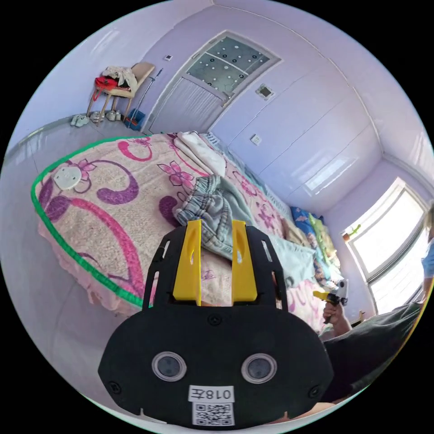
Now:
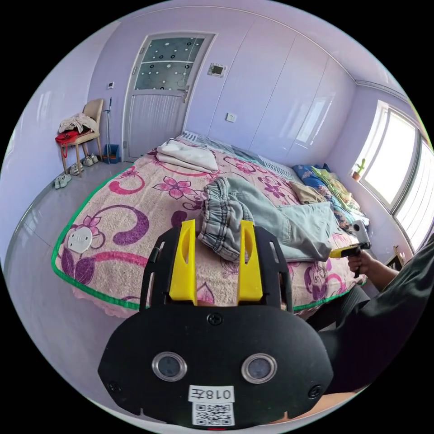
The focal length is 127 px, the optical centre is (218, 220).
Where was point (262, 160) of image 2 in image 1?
[267, 189]
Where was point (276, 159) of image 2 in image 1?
[279, 194]
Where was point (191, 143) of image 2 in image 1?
[211, 144]
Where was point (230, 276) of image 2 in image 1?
hidden
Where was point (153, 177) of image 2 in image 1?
[161, 156]
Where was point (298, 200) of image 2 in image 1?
[285, 237]
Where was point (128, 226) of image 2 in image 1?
[116, 187]
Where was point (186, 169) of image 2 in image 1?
[195, 164]
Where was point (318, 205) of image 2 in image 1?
[302, 248]
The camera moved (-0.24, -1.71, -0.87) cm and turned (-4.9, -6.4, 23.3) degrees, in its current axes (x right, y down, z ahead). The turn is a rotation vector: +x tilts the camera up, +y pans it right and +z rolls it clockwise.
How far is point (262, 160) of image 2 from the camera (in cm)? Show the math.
Match in image 1: (267, 189)
Lens distortion: too large to triangulate
Depth ≈ 138.9 cm
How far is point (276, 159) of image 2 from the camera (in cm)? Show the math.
Match in image 1: (279, 194)
Lens distortion: too large to triangulate
Depth ≈ 163.4 cm
